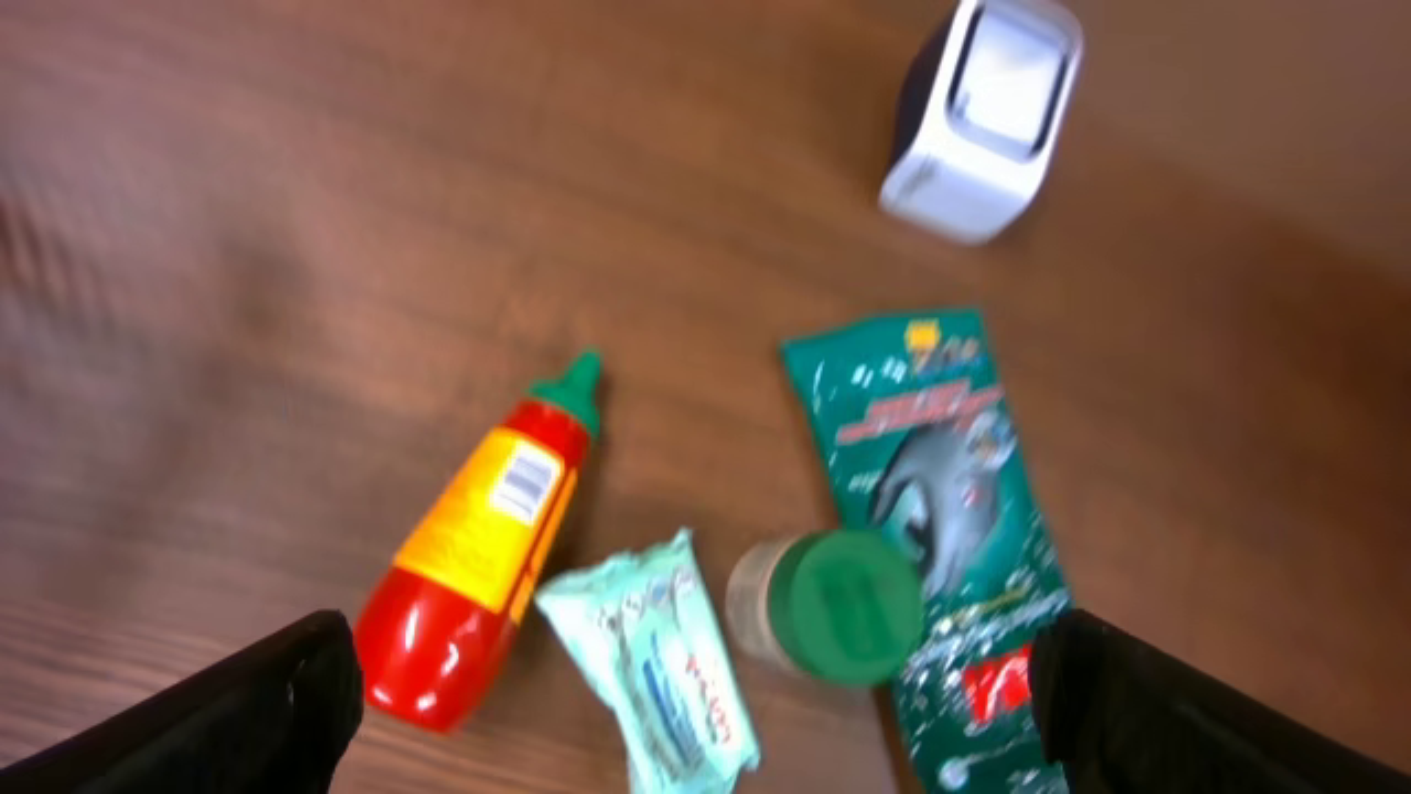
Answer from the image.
the red bottle end-to-end length	179 millimetres
